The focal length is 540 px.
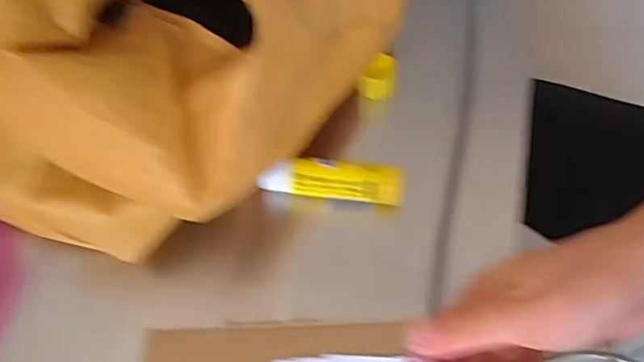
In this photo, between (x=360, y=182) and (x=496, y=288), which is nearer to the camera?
(x=496, y=288)

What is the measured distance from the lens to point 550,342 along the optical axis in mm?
231

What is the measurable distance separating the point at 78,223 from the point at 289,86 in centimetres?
15.6

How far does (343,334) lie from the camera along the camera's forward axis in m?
0.379

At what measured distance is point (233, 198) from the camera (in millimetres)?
337

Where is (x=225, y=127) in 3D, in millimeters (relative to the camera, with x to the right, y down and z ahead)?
(-56, -31, 318)

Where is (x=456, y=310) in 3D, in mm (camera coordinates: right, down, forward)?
(58, 56, 235)

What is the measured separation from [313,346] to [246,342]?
4.6 centimetres

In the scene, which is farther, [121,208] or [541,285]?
[121,208]

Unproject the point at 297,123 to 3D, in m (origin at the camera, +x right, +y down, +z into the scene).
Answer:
(-0.017, -0.040, 0.376)

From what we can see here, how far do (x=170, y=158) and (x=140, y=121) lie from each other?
0.025 metres

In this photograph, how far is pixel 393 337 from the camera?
0.375 m

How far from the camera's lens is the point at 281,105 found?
349mm

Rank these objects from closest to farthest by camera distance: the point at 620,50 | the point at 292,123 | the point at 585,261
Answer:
the point at 585,261 < the point at 292,123 < the point at 620,50

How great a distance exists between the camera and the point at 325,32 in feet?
1.281

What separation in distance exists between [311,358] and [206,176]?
0.148 meters

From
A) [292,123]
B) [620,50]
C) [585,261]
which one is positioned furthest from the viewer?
[620,50]

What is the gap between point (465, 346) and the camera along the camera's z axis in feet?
0.764

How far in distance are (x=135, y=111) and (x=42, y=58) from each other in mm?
50

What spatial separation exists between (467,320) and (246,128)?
6.73 inches

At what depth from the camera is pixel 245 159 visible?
1.092ft

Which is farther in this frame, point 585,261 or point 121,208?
point 121,208

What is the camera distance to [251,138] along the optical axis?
333mm
